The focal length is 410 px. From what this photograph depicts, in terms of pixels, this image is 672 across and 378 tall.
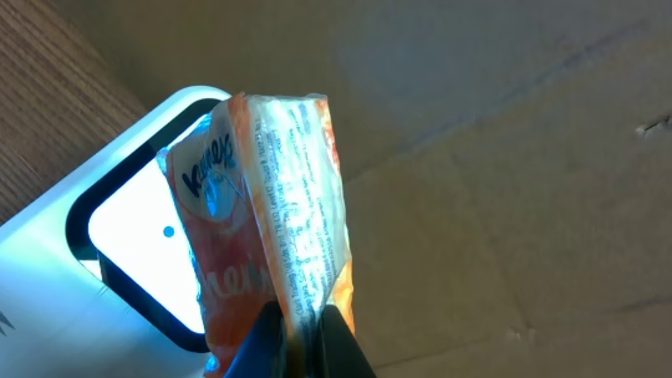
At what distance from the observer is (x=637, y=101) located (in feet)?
0.604

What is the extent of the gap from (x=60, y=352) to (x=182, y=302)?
0.039 metres

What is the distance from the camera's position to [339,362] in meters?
0.067

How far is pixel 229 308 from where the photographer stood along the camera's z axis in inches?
4.00

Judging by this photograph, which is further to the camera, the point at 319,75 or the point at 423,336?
the point at 423,336

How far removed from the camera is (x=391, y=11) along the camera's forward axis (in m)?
0.194

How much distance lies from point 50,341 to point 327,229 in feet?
0.322

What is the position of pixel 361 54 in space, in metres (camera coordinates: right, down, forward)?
(0.013, -0.070, 0.208)

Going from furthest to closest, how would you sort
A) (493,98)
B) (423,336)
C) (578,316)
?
1. (423,336)
2. (578,316)
3. (493,98)

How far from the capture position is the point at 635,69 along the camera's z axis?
0.178m

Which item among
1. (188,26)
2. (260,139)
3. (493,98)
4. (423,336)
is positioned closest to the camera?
(260,139)

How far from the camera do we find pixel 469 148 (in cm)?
21.7

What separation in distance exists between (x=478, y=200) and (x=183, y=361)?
0.170 meters

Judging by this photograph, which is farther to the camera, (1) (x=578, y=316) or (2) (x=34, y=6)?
(1) (x=578, y=316)

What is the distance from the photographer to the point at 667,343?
0.793 ft

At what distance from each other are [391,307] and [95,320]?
0.206 metres

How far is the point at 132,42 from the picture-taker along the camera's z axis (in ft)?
0.802

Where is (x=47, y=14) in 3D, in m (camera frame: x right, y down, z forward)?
(-0.168, -0.102, 0.221)

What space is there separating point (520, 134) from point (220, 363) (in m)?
0.174

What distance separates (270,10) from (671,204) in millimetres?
221

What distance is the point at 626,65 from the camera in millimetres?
178

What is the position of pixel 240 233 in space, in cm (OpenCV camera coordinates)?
(-2.2, 1.0, 9.1)

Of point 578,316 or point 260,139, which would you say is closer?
point 260,139
